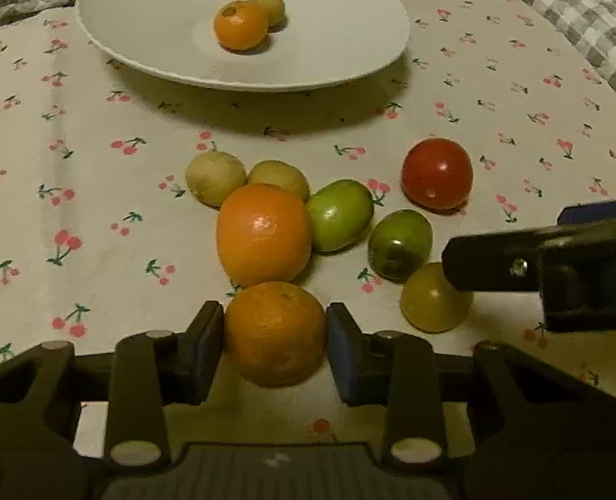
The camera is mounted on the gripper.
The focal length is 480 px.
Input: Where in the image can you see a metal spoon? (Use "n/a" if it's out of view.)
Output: n/a
Input: I need the actual distance from the small yellowish fruit located at <267, 7> to the spot at <19, 18>, not the on-screen one. (Use "n/a" if it's out of view.)
Output: approximately 186mm
Input: How do the spot at <214, 132> and the spot at <393, 227> compare, which is closer to the camera?
Output: the spot at <393, 227>
Input: Do you have the red tomato in sight? Return a boolean.
Output: true
